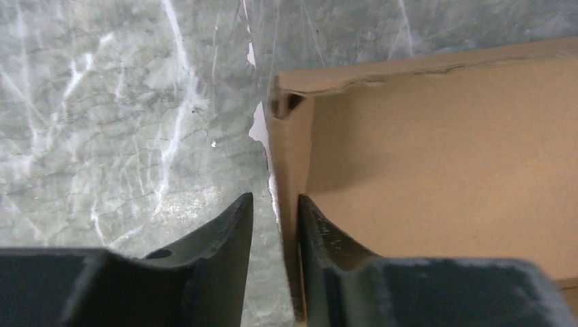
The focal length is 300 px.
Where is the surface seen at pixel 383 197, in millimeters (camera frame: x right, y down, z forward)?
(57, 19, 175)

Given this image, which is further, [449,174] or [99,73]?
[449,174]

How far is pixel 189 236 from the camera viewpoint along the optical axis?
3.57 inches

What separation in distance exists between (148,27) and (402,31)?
12.4cm

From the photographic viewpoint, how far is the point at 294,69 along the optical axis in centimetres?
14.9

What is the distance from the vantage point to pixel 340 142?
16.1cm

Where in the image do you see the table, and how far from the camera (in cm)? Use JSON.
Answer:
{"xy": [103, 102], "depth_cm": 15.0}

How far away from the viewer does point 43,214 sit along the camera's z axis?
17.1 cm

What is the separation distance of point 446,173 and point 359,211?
0.179ft

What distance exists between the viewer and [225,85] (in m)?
0.151

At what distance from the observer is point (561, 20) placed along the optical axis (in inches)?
5.87

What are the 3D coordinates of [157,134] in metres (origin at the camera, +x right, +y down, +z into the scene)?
(-0.071, -0.017, 0.158)

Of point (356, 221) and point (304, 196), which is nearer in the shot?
point (304, 196)

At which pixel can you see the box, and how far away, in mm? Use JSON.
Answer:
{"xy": [444, 171], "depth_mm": 170}

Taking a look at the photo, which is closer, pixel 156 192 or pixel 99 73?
pixel 99 73

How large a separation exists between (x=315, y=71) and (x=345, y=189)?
6.9 centimetres

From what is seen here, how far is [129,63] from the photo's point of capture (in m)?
0.144

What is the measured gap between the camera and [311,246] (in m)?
0.086

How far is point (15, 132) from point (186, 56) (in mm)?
100
